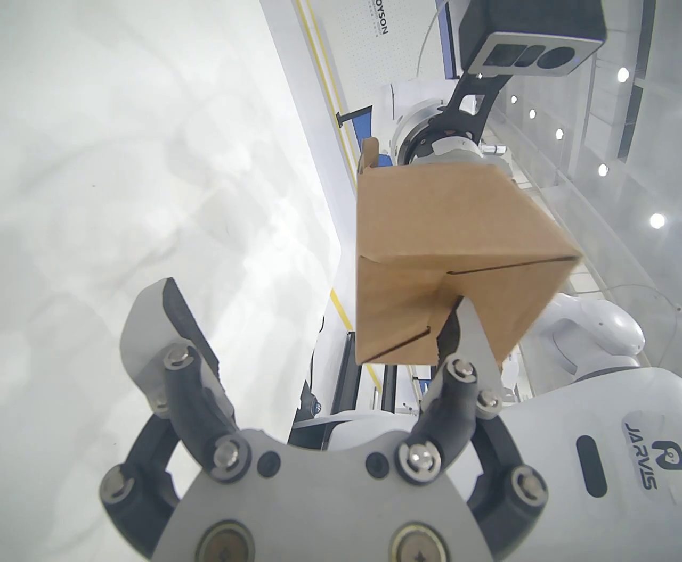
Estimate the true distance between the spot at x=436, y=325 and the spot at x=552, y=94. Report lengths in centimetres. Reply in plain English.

In the real scene, the spot at x=436, y=325 and the spot at x=552, y=94 are separated by 645.6 cm, point to point.

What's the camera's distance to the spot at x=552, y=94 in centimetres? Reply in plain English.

The camera is separated from the spot at x=552, y=94 by 404.2 cm.

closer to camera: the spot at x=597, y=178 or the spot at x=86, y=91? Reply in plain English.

For the spot at x=597, y=178 versus the spot at x=86, y=91, closer to the camera is the spot at x=86, y=91.

